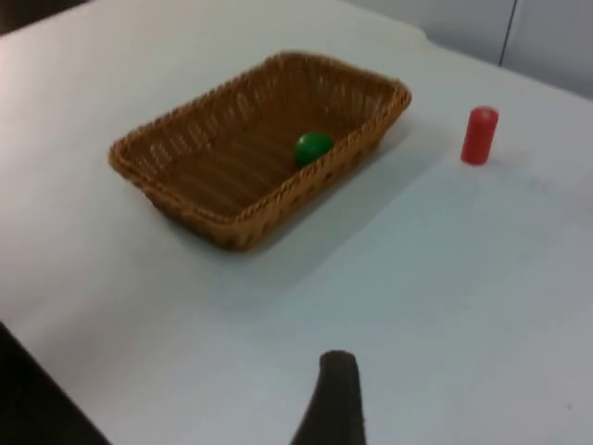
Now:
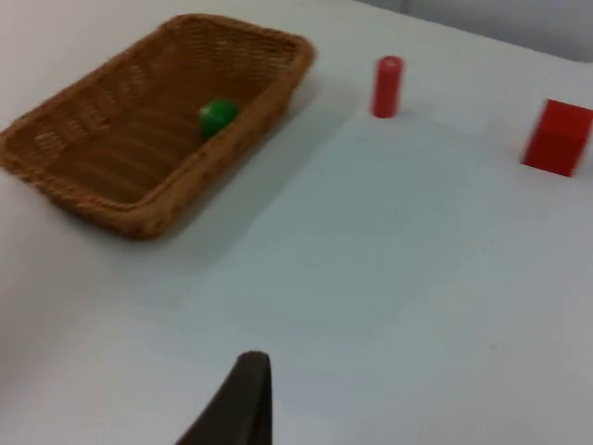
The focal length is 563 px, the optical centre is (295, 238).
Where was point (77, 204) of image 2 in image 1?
[182, 212]
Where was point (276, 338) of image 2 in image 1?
hidden
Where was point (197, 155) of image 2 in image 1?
[292, 180]
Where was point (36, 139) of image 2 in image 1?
[149, 150]
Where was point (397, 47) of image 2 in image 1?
[492, 99]
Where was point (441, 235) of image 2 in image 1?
[520, 285]
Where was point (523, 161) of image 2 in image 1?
out of view
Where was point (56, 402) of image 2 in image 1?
[140, 389]
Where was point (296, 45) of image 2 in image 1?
[393, 89]
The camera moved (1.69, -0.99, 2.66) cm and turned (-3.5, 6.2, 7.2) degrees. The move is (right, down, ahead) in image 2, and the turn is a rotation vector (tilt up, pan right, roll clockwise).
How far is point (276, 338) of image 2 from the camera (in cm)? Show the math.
Match in image 1: hidden, so can't triangulate
Estimated depth ≈ 43.9 cm
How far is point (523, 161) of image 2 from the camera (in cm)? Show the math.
Match in image 1: out of view, so can't triangulate
Estimated depth ≈ 56.5 cm
